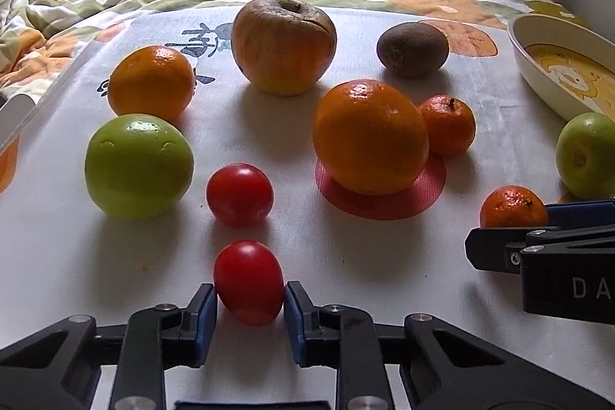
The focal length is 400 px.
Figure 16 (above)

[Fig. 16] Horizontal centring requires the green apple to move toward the right.
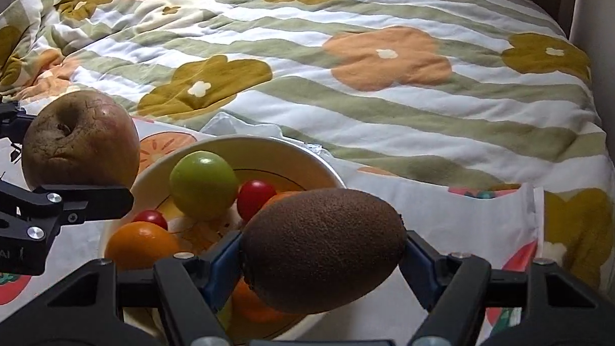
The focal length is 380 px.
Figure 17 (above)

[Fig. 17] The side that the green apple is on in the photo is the left.
